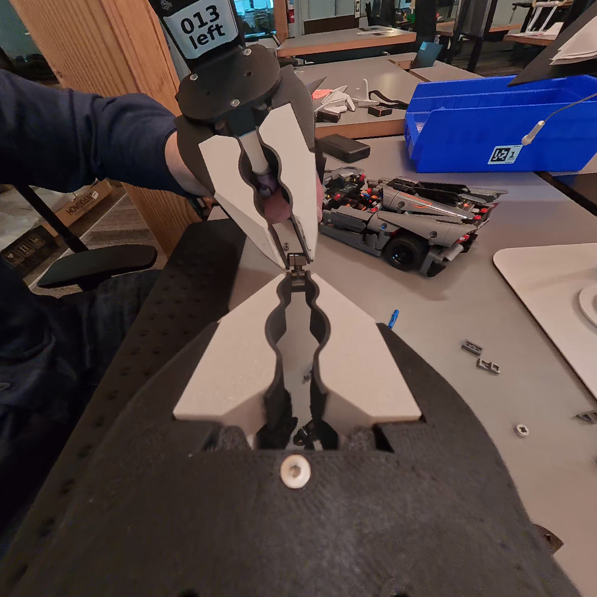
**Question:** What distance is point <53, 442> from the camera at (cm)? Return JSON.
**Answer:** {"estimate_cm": 26.1}

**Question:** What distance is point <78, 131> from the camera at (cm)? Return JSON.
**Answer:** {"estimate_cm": 31.5}

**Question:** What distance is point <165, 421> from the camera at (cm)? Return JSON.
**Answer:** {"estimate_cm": 6.2}

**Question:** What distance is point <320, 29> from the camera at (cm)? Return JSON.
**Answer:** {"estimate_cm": 445.4}

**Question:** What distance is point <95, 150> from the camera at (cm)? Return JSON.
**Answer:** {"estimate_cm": 33.4}

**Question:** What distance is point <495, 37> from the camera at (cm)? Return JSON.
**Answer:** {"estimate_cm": 268.4}

